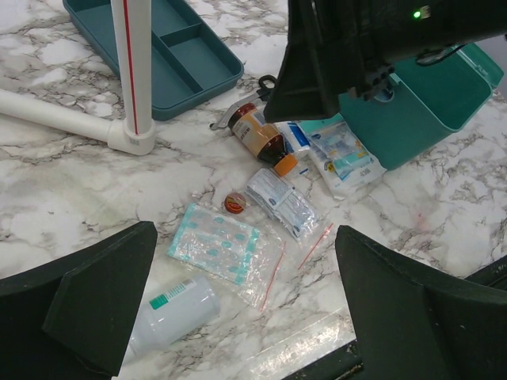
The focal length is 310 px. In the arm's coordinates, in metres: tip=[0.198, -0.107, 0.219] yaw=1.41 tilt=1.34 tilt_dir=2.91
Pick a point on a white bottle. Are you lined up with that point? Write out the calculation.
White bottle: at (182, 309)
Spot straight below the gripper: (195, 287)
Error right in the picture ≈ -0.010 m
Error up in the picture ≈ -0.020 m
Picture right, in the arm's axes = (cos(yaw), sin(yaw)) = (cos(1.41), sin(1.41)) = (0.160, 0.987)
Picture up, in the arm's axes = (-sin(yaw), cos(yaw)) = (-0.987, 0.160)
Move = error right · picture right + error up · picture up = -0.010 · (0.160, 0.987) + (-0.020) · (-0.987, 0.160) = (0.018, -0.013) m
Goal = tip + move = (0.198, -0.107) + (0.018, -0.013) = (0.216, -0.120) m
Length of the move = √(0.018² + (-0.013)²) = 0.022 m
Lined up (within 0.02 m)? 0.022 ≥ 0.02, so no
